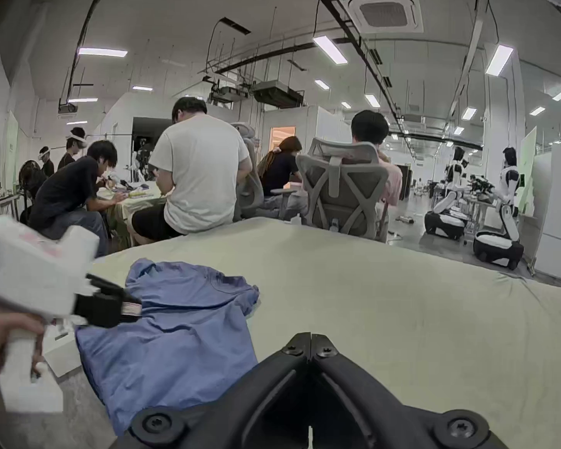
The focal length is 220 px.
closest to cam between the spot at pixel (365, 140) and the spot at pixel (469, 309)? spot at pixel (469, 309)
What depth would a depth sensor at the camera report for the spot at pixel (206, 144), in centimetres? 110.3
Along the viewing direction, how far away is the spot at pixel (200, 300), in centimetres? 52.7
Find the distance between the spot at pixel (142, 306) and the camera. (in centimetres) 45.1
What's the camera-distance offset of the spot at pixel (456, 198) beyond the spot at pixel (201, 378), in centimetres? 250.5
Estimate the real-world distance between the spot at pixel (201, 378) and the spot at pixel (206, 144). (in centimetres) 108.7
